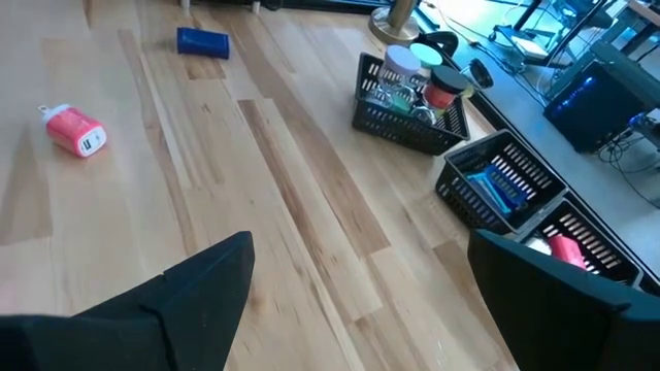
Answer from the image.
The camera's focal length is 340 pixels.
> Estimate the distance that separates the point at (x=429, y=42) and the small blue block at (x=201, y=42). (in cm) Just the number.
43.3
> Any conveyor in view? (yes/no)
No
> Depth estimate for the point at (x=103, y=127), please. (in cm) Just the number.
31.6
